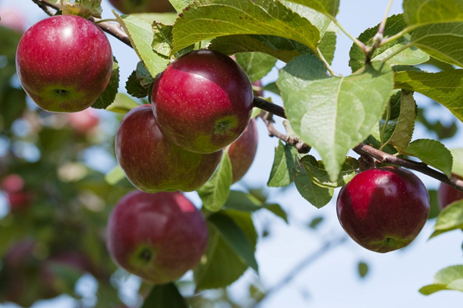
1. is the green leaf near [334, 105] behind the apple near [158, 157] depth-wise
No.
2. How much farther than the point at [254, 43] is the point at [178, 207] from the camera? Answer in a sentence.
Along the optical axis, the point at [178, 207] is offset behind the point at [254, 43] by 31.8 centimeters.
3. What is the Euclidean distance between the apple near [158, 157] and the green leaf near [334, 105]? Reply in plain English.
Straight-line distance, the apple near [158, 157] to the green leaf near [334, 105]: 19.0 centimeters.
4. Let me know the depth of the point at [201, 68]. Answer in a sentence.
From the viewpoint of this photo, the point at [201, 68] is 57.4 centimeters away.
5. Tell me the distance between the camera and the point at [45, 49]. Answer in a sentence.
From the viewpoint of this photo, the point at [45, 49] is 58.2 centimeters away.
